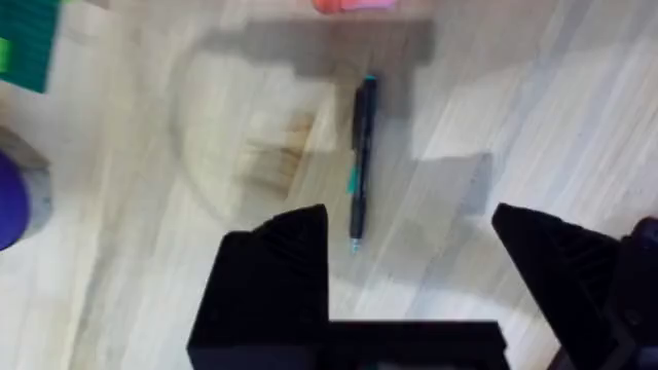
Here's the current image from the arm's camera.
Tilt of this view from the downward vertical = 14°
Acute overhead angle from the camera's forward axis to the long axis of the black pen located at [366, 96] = 7°
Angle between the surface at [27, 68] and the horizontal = 2°
